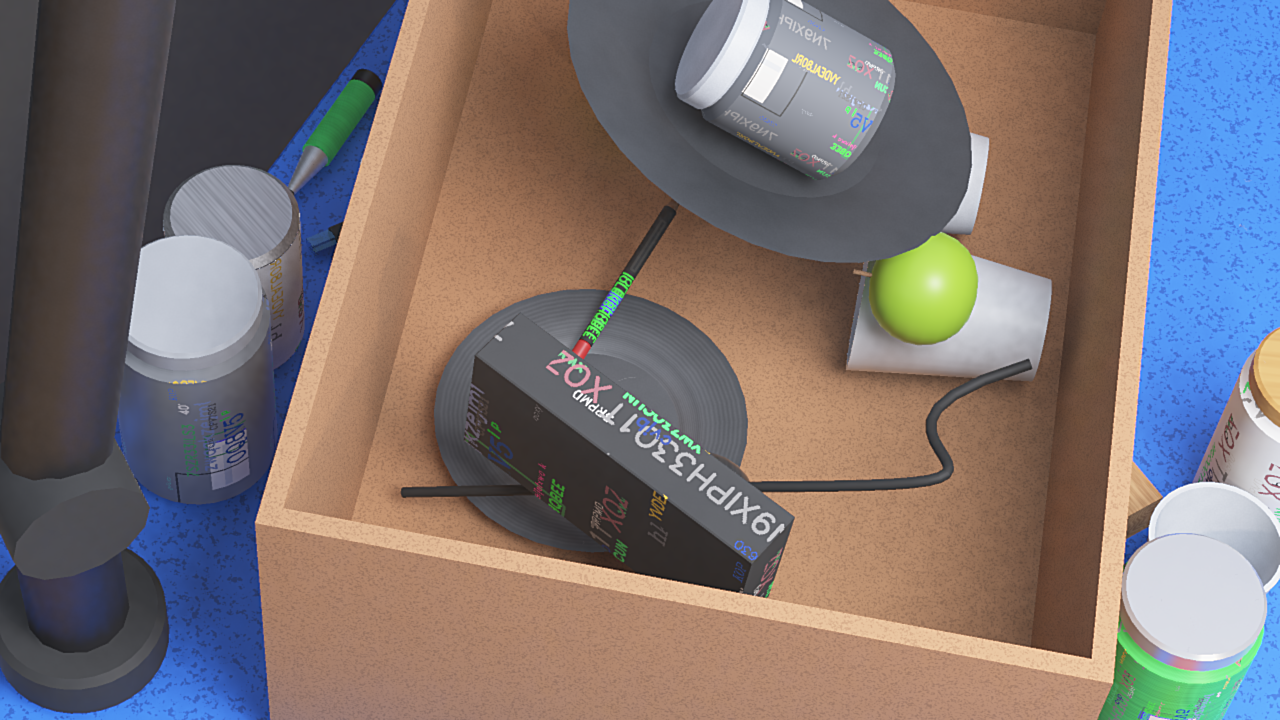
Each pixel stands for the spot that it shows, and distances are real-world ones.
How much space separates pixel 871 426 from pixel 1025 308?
0.11 metres

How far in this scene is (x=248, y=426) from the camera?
1526 millimetres

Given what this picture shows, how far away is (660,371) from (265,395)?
0.782 feet

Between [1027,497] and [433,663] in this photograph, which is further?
[1027,497]

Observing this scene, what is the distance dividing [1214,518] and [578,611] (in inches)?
16.14

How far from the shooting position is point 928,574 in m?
1.58

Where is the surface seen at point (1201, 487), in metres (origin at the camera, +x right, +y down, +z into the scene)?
(0.303, 0.069, 1.535)

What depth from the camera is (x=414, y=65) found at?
1.49 meters

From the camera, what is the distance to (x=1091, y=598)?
1344 millimetres

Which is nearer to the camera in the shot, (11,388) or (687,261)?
(11,388)

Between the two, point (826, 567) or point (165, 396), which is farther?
point (826, 567)

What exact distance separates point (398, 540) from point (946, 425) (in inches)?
17.03

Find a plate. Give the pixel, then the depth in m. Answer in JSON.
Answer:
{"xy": [751, 181], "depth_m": 1.526}

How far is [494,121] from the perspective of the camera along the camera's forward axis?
1.74 m

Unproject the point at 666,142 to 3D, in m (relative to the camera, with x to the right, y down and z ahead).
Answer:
(0.014, -0.115, 1.509)

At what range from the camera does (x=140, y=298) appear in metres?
1.47

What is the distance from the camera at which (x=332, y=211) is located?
66.65 inches

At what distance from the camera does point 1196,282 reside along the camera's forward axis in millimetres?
1709
